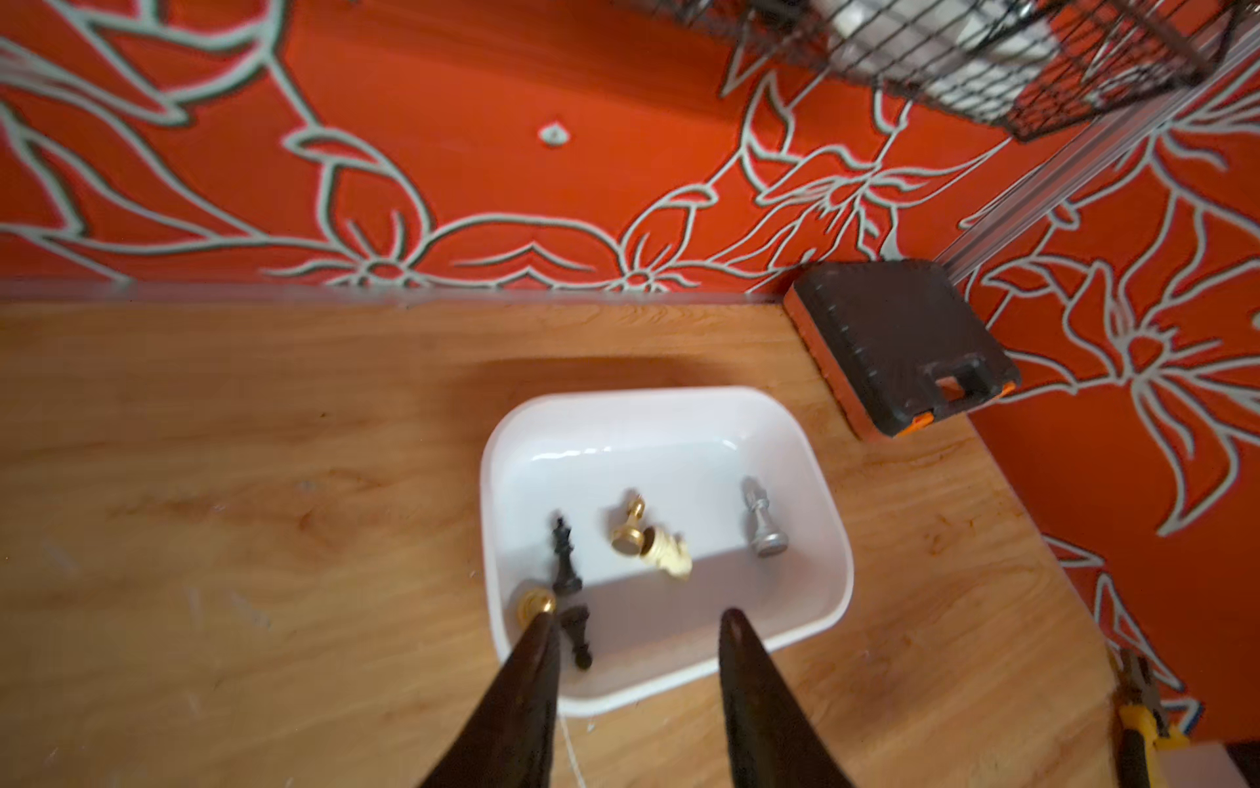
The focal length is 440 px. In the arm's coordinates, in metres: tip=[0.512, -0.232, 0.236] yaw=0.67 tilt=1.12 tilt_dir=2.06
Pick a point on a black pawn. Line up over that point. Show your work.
Black pawn: pixel (575, 616)
Where the gripper would land: (509, 685)
Offset right in the picture ≈ 0.034 m
Offset up in the picture ≈ 0.035 m
Picture right, in the arm's axes = (cos(yaw), sin(yaw)) = (cos(0.67), sin(0.67)) = (0.784, 0.621)
Picture up, in the arm's axes = (-sin(yaw), cos(yaw)) = (-0.621, 0.784)
Move = offset right × picture right + offset up × picture up = 0.034 × (0.784, 0.621) + 0.035 × (-0.621, 0.784) = (0.005, 0.049) m
New position = tip + move = (0.512, -0.232) + (0.005, 0.049) = (0.517, -0.183) m
Distance to move = √(0.005² + 0.049²) = 0.049 m
Lined up to begin with (within 0.02 m)? 0.049 ≥ 0.02, so no
